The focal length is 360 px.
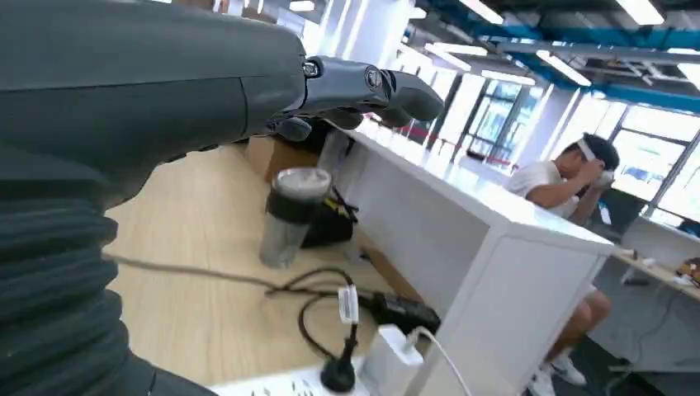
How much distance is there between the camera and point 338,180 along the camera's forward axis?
1069mm

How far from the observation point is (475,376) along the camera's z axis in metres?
0.444

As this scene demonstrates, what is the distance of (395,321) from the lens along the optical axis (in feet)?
1.818

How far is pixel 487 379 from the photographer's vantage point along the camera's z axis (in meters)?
0.460
